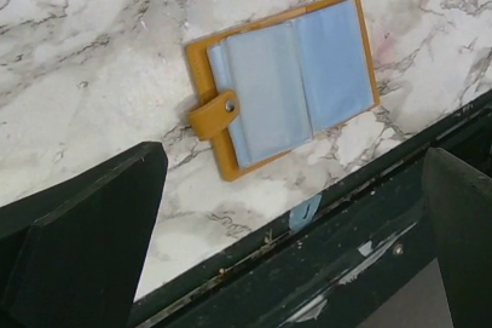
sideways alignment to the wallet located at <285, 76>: 11 millimetres left
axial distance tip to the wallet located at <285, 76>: 158 millimetres
